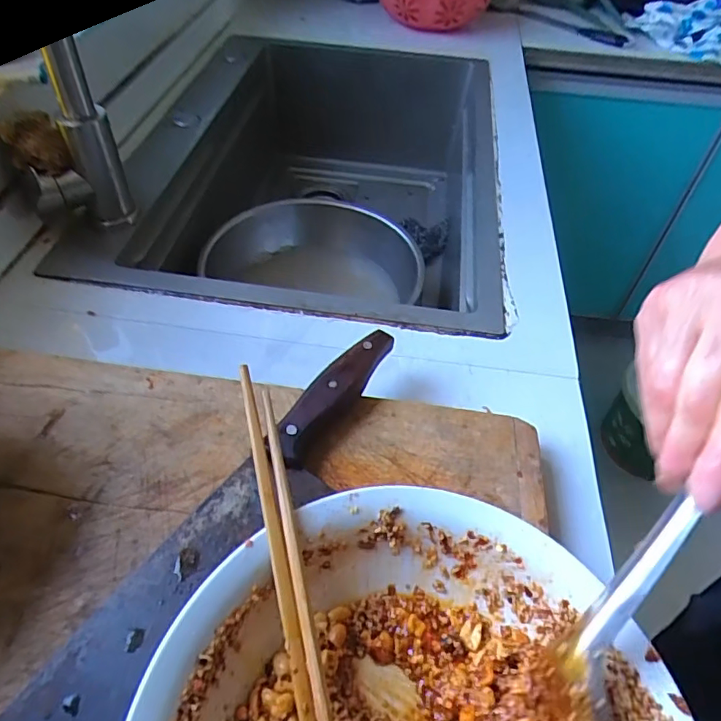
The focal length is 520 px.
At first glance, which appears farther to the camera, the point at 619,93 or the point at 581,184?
the point at 581,184

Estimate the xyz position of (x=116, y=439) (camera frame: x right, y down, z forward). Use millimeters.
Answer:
(-167, 54, 357)

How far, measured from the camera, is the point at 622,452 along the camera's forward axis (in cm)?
124.2

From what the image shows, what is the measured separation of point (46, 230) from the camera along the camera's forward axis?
545 millimetres

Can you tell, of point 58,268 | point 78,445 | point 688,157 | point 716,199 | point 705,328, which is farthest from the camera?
point 716,199

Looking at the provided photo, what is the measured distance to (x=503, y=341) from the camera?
18.54 inches

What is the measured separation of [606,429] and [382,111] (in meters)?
0.910

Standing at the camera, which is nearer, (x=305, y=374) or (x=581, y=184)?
(x=305, y=374)

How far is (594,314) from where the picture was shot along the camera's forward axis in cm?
147.5

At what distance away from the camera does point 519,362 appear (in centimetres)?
45.8

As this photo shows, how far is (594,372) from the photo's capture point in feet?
5.271

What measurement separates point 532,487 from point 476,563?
94 mm

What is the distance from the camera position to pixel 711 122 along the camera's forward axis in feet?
3.411

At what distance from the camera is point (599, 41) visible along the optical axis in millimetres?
962

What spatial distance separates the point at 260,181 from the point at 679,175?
91.5 cm

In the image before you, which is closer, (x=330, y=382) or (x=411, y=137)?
(x=330, y=382)

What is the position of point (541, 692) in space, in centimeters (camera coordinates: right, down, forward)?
(8.3, 15.2, 24.0)

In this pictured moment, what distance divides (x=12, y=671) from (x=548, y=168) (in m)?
1.260

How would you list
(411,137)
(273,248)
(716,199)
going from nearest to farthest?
(273,248) < (411,137) < (716,199)

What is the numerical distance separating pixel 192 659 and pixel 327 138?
0.963m

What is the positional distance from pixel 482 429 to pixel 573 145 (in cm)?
98.5

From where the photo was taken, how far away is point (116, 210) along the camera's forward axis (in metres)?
0.546

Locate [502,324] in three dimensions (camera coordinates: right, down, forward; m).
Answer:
(0.130, -0.033, 0.481)
